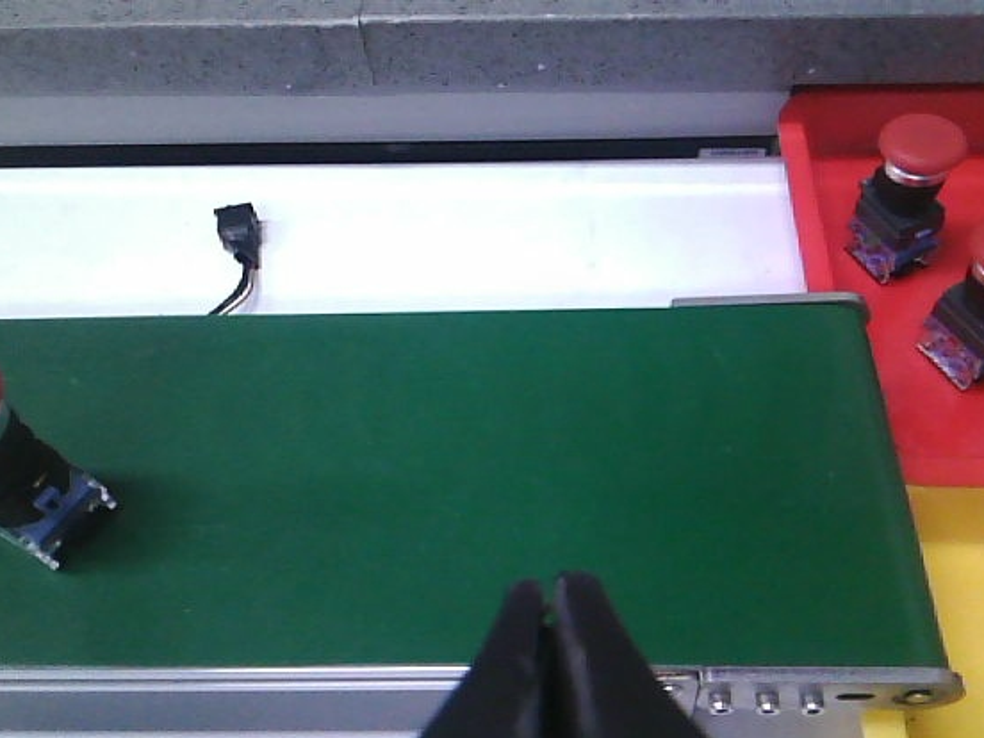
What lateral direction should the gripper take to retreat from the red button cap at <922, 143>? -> left
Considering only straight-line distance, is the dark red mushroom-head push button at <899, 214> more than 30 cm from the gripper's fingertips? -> yep
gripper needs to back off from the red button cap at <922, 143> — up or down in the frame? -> down
